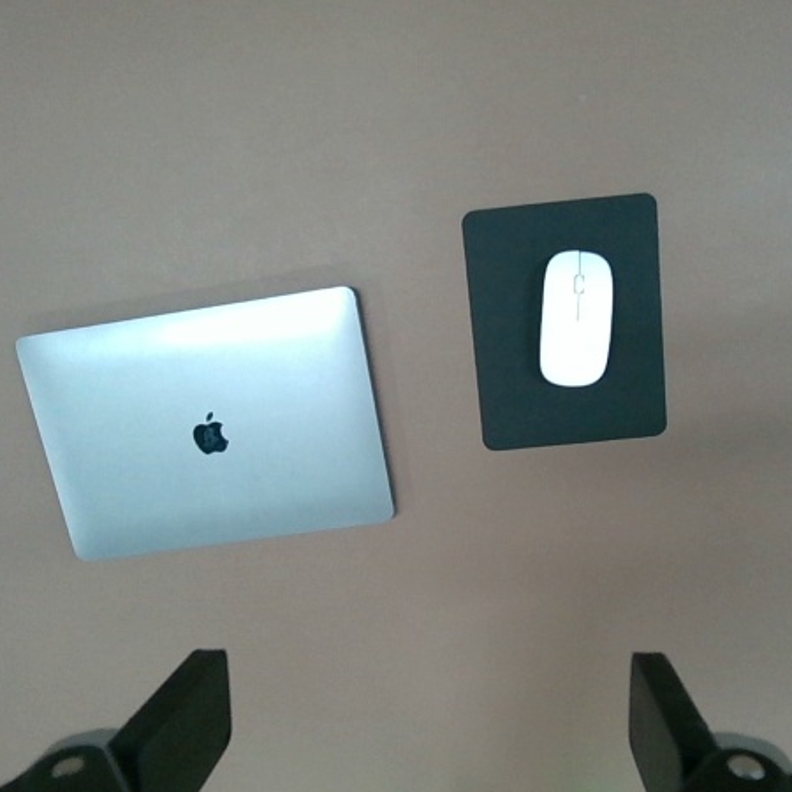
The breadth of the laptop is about 8.4 in.
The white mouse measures 2.3 in across.
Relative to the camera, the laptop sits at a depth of 24.0 in.
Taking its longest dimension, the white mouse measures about 4.4 in.
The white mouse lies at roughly 22.2 in from the camera.
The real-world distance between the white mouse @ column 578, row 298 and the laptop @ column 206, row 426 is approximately 13.6 in.
